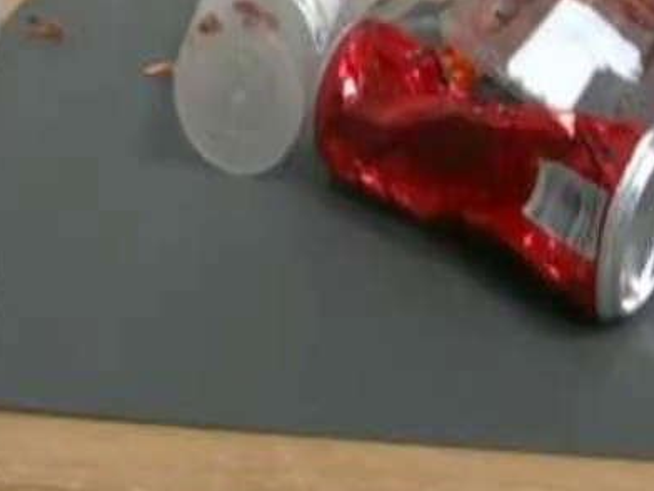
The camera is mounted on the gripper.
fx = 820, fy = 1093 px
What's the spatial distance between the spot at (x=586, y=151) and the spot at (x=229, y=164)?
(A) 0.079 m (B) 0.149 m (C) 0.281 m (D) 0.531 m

(B) 0.149 m

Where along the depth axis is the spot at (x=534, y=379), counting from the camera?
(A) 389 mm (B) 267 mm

(B) 267 mm

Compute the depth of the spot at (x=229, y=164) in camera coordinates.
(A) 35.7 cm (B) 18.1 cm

(A) 35.7 cm

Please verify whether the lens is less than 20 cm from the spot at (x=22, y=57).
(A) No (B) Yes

(A) No

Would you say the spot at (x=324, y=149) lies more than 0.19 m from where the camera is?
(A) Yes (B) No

(A) Yes

